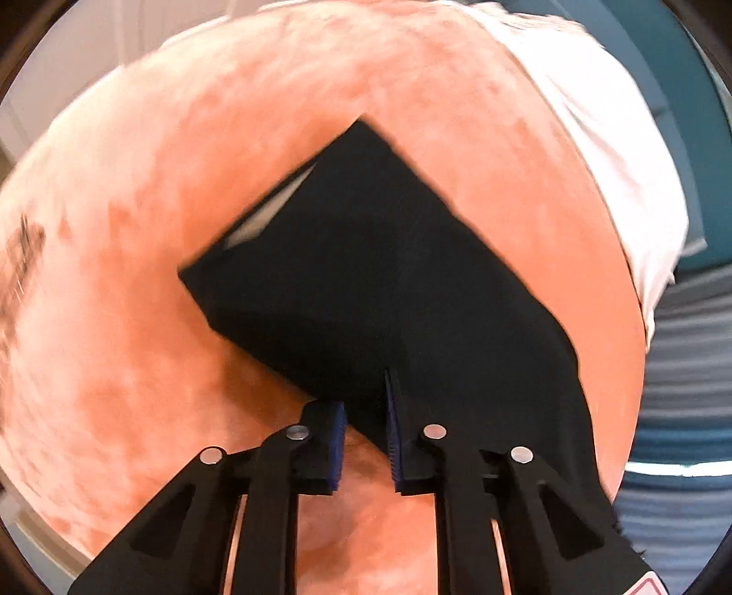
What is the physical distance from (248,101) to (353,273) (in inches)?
6.42

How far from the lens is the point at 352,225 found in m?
0.154

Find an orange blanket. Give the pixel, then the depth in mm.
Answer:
[137,229], 123 mm

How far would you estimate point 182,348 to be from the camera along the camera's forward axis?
0.134 m

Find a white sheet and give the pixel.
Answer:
(609, 151)

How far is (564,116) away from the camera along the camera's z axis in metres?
0.571

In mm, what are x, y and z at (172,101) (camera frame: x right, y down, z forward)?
(-144, -154, 130)

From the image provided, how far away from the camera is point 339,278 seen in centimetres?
14.6

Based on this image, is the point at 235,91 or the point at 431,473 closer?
the point at 431,473

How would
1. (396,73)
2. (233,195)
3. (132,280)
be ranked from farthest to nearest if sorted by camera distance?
(396,73)
(233,195)
(132,280)

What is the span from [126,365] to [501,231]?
0.366m

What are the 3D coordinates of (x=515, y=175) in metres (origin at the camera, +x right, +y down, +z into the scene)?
(0.217, -0.195, 0.343)

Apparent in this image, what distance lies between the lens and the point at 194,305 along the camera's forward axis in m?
0.139

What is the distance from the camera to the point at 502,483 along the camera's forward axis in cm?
6.2

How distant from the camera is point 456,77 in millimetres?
311

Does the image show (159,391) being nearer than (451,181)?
Yes

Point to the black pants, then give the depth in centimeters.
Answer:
[366,284], 15.1 centimeters

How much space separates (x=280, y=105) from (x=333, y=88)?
0.061 meters

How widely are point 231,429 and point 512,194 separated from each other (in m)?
0.401

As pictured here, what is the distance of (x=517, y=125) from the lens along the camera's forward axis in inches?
15.48
